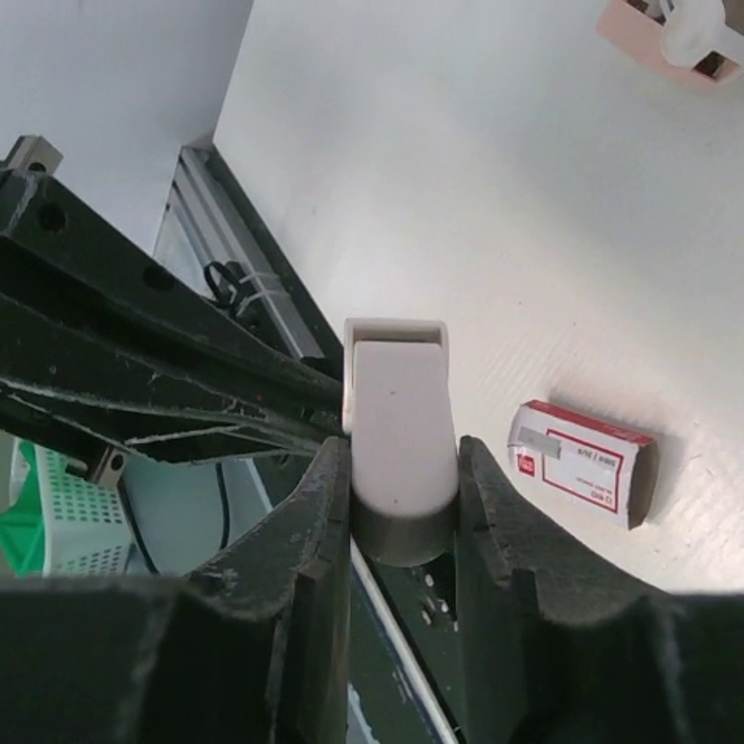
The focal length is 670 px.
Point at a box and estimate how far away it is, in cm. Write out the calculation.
Pixel: (588, 458)
Endpoints: (508, 440), (653, 486)
Apparent span = sqrt((653 - 508)^2 + (486 - 440)^2) = 152 px
Physical span ≈ 6.9 cm
Depth = focal length * physical span / apparent span = 670 * 6.9 / 152 = 30.4 cm
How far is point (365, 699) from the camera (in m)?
0.434
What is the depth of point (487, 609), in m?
0.069
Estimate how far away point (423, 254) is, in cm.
40.5
